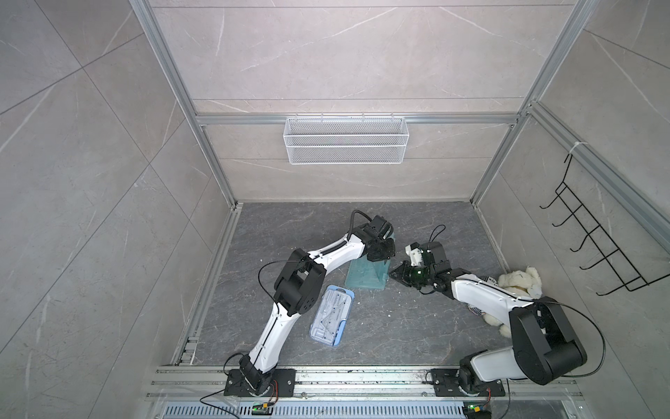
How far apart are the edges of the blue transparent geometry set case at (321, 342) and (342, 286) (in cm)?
20.2
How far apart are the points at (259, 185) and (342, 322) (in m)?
0.737
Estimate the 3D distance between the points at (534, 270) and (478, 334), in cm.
30.7
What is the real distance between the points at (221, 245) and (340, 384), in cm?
75.0
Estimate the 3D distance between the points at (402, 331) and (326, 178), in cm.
70.9
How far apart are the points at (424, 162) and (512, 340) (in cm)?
80.1
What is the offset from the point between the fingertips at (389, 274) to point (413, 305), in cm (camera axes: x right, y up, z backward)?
8.8, -11.4, -1.0
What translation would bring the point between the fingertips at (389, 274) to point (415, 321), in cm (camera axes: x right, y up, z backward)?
8.4, -15.5, 2.4
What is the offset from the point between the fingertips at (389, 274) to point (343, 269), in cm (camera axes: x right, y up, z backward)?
-16.1, -0.1, -10.1
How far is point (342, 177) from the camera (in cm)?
117.2
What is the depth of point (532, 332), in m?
0.439
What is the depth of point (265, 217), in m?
1.172
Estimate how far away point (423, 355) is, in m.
0.803
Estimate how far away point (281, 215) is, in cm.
117.9
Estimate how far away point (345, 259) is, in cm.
67.7
